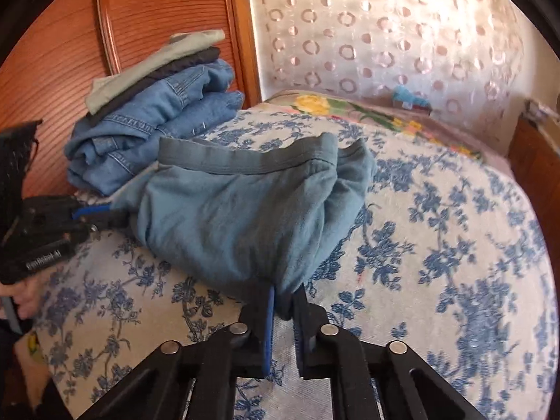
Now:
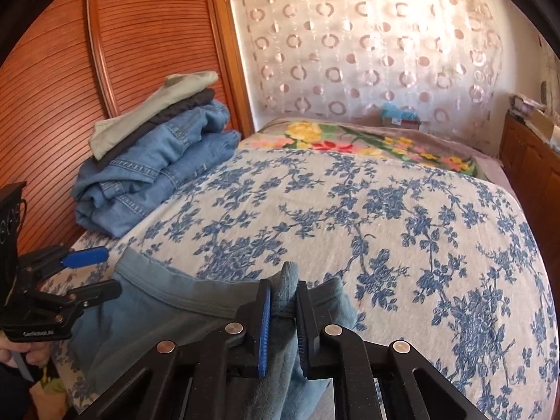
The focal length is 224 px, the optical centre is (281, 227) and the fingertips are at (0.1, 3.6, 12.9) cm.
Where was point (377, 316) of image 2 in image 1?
[378, 295]
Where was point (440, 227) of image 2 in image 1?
[450, 207]
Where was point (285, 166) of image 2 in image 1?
[289, 129]
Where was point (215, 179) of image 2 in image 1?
[213, 138]
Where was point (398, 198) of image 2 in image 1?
[407, 171]
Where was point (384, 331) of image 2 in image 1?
[385, 313]
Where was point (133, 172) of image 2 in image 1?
[126, 126]
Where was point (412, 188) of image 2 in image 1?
[422, 164]
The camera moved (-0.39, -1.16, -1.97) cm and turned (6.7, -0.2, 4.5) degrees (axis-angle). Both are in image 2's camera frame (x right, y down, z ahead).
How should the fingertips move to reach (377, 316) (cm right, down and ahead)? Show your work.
Same point in image 1: (378, 295)
Lens distortion: too large to triangulate
Depth ≈ 14.2 cm
Right of the camera ≈ 7.0 cm
Down from the camera ≈ 6.5 cm
Offset = (right, down, depth) - fingertips = (7.0, 6.5, 14.2) - (0.1, 3.6, 12.9) = (6.9, 2.9, 1.3) cm
Would closing now pinch that exact spot? no
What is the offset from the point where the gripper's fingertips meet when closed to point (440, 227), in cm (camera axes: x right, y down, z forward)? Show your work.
Same point in image 1: (450, 207)
Lens distortion: too large to triangulate
Depth ≈ 19.1 cm
Right of the camera ≈ 16.6 cm
Down from the camera ≈ -0.1 cm
Offset = (right, down, depth) - fingertips = (16.6, -0.1, 19.1) - (0.1, 3.6, 12.9) = (16.5, -3.7, 6.2) cm
Would closing now pinch that exact spot? no
